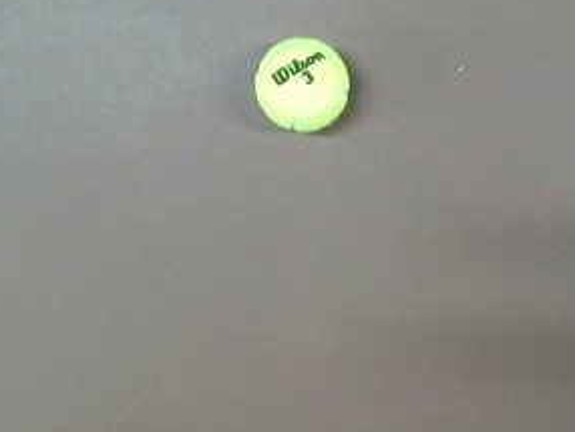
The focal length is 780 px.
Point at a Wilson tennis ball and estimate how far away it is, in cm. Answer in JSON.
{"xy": [304, 83], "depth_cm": 55.4}
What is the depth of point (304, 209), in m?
0.63
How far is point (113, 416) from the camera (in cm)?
65.2
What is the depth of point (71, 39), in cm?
60.6
